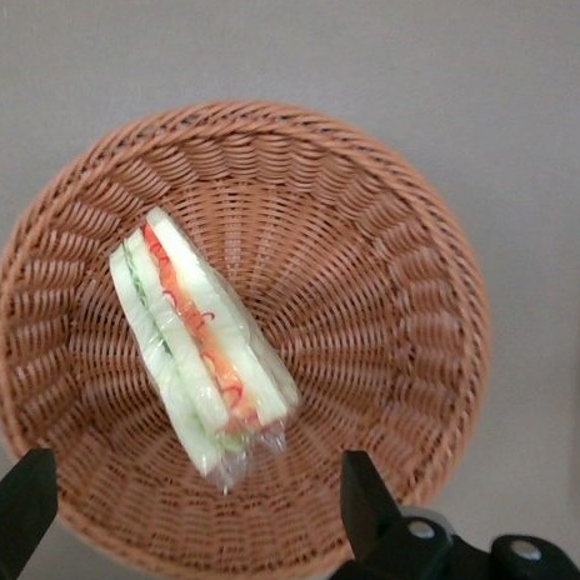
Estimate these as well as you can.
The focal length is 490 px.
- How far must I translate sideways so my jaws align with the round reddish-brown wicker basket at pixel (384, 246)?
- Right: 10.5 cm
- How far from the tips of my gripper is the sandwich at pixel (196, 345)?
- 7.2 cm
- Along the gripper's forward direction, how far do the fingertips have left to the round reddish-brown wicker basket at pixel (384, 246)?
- 15.4 cm
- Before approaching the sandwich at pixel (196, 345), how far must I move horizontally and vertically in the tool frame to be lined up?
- Left: 0.7 cm / up: 2.1 cm
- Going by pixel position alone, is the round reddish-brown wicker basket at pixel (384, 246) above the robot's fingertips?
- Yes
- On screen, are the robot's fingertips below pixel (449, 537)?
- No
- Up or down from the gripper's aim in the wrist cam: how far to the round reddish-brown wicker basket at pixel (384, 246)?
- Up: 6.3 cm
